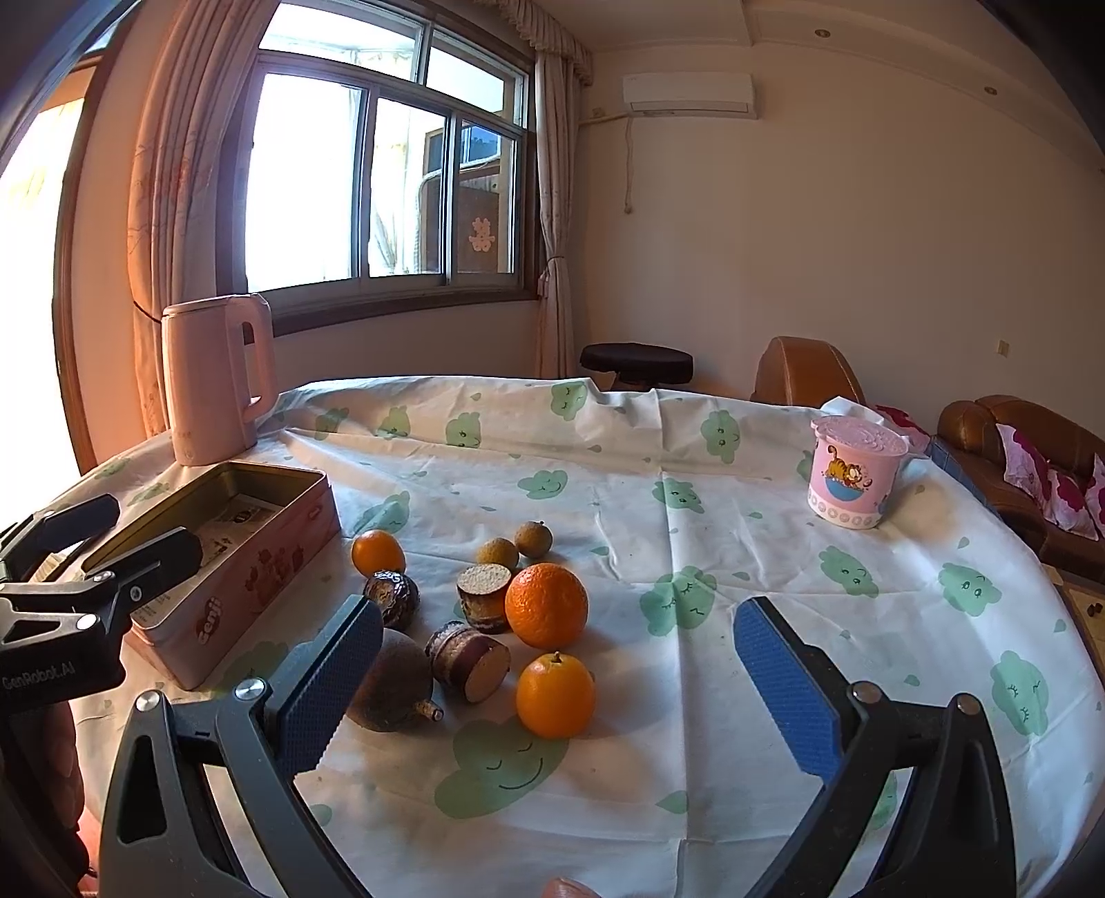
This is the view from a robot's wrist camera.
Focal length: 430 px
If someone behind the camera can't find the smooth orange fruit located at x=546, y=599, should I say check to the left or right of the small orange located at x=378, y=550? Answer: Right
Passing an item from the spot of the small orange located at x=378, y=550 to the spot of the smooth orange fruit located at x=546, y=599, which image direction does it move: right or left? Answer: Right
